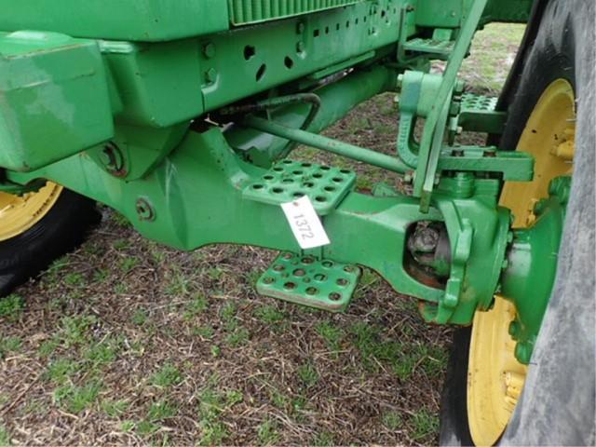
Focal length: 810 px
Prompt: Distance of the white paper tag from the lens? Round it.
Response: 1.7 metres

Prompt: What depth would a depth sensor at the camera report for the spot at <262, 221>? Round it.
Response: 1.8 metres

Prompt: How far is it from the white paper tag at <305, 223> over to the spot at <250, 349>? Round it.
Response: 0.7 metres

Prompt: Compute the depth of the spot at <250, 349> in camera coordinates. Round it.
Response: 2.4 metres

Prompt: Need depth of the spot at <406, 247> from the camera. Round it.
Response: 1.8 metres

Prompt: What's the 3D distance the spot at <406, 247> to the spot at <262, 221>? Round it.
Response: 0.3 metres

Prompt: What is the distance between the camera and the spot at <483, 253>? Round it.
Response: 1.7 metres

